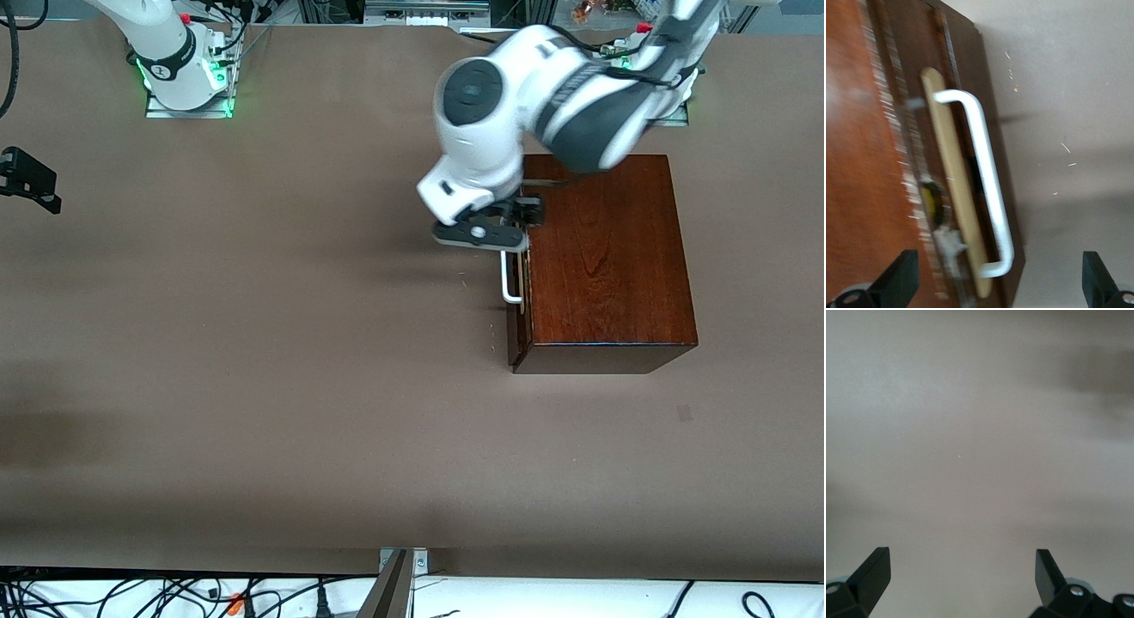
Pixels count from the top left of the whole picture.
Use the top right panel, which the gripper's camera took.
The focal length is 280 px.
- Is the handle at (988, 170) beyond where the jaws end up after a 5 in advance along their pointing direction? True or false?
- False
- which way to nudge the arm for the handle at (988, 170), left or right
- With respect to the fingers, the handle at (988, 170) is located on the left.
